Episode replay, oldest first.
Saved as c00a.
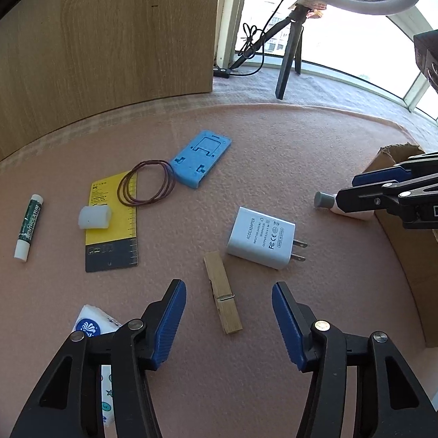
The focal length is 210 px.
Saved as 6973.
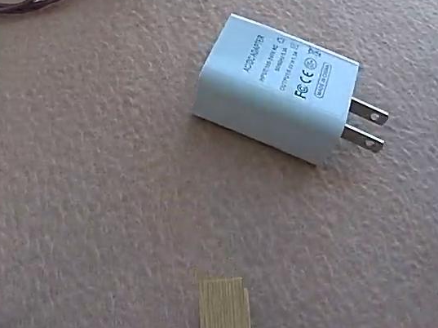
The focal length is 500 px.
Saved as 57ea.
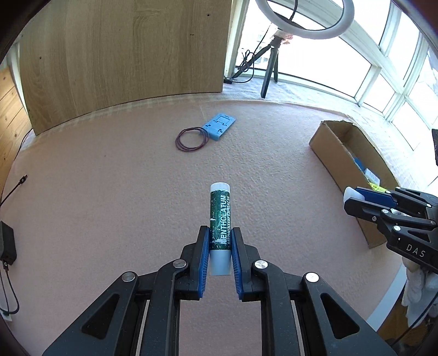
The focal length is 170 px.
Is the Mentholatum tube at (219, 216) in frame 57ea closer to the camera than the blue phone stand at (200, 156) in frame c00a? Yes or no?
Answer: yes
